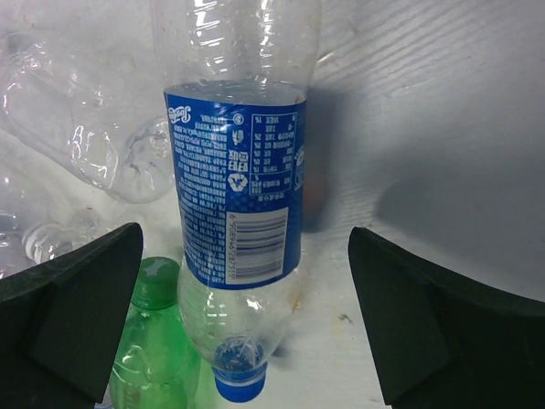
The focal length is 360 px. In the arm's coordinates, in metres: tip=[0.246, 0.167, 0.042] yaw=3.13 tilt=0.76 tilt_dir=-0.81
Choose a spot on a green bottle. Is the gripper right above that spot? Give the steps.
Green bottle: at (156, 368)
Going straight down, the gripper lands at: (246, 233)
Gap right in the picture ≈ -0.061 m
Gap up in the picture ≈ -0.107 m
Picture right, in the arm's axes = (cos(yaw), sin(yaw)) = (cos(3.13), sin(3.13)) = (-1.000, 0.012)
Picture up, in the arm's axes = (-sin(yaw), cos(yaw)) = (-0.012, -1.000)
Move = gap right * picture right + gap up * picture up = -0.061 * (-1.000, 0.012) + (-0.107) * (-0.012, -1.000) = (0.062, 0.106) m
Target = tip + move = (0.246, 0.167) + (0.062, 0.106) = (0.308, 0.273) m
Distance to move = sqrt(0.062^2 + 0.106^2) = 0.123 m
Lined up (within 0.02 m)? 0.123 >= 0.02, so no
